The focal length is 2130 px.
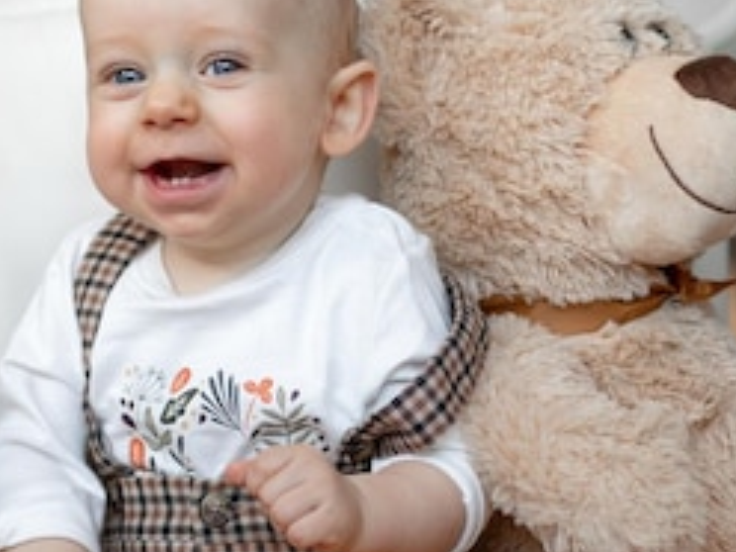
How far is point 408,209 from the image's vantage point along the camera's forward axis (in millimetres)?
1281

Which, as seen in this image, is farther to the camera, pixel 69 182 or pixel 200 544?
pixel 69 182

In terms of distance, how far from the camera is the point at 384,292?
118cm

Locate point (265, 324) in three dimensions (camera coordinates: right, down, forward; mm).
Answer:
(-57, 27, 1178)

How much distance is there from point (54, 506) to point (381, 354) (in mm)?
201

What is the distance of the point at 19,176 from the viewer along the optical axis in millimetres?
1417

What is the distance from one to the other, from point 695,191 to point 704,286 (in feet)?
0.29

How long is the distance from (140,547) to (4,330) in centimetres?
30

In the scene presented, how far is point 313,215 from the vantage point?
1217 mm

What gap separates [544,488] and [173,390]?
21 cm

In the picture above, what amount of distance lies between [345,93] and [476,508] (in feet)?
0.81

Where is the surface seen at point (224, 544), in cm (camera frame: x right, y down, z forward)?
(-8, 15, 116)

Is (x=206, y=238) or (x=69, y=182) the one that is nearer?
(x=206, y=238)

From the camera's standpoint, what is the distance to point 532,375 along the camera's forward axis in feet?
3.84

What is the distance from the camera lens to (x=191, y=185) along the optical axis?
1152mm

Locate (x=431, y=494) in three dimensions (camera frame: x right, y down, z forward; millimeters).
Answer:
(34, 116, 1133)

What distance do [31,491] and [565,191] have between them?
0.35 metres

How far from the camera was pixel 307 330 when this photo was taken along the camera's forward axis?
1.17 metres

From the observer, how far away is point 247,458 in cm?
111

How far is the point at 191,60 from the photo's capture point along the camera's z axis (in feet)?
3.79
